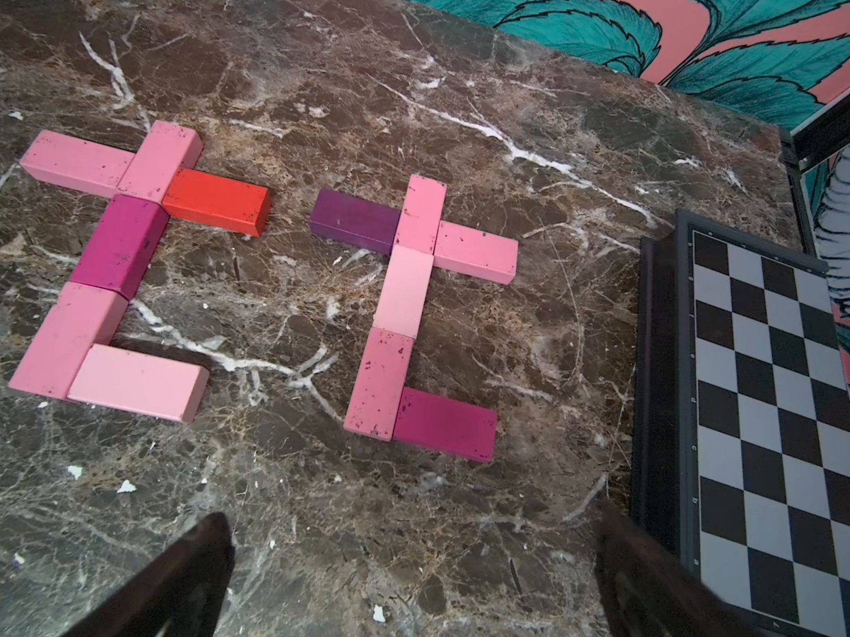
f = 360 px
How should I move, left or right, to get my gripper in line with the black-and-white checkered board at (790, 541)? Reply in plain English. In the photo, the black-and-white checkered board at (790, 541) is found to the right of the gripper.
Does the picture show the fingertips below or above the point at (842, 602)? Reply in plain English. The fingertips appear above the point at (842, 602) in the picture.
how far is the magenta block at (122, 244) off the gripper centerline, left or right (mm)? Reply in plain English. Seen from the wrist camera, the magenta block at (122, 244) is offset from the fingertips by 179 millimetres to the left.
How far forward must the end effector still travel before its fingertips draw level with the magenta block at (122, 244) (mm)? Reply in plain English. Along the tool axis, the magenta block at (122, 244) sits beyond the tool tip by 155 millimetres.
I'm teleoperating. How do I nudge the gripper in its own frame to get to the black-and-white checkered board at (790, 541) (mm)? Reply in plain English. The fingertips will meet the black-and-white checkered board at (790, 541) after a gripper-frame move of 213 millimetres to the right, 106 millimetres down and 70 millimetres forward.
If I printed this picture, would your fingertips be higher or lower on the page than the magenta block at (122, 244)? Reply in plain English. The fingertips are lower in the picture.
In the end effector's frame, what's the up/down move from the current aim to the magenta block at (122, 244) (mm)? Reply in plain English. According to the wrist camera, the magenta block at (122, 244) sits relative to the claw's center line at 28 millimetres up.
